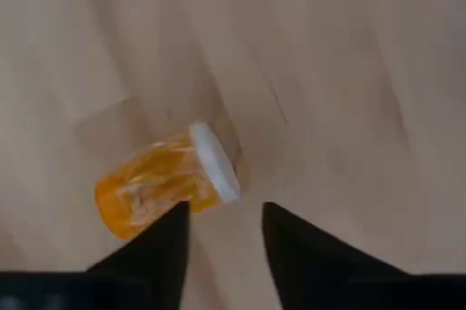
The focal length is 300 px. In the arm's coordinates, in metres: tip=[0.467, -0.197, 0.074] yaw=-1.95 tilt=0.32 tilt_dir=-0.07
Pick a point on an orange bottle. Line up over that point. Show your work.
Orange bottle: at (163, 179)
Going straight down, the gripper lands at: (232, 199)
Gap right in the image ≈ -0.036 m
Gap up in the image ≈ 0.010 m
Image right, in the arm's axes = (cos(yaw), sin(yaw)) = (cos(-1.95), sin(-1.95)) = (-0.370, -0.929)
Image up, in the arm's axes = (-sin(yaw), cos(yaw)) = (0.929, -0.370)
Move = gap right * image right + gap up * image up = -0.036 * (-0.370, -0.929) + 0.010 * (0.929, -0.370) = (0.023, 0.030) m
Goal = tip + move = (0.467, -0.197) + (0.023, 0.030) = (0.490, -0.167) m
Length of the move = sqrt(0.023^2 + 0.030^2) = 0.038 m
Lined up before the move (within 0.02 m)? 0.038 >= 0.02, so no
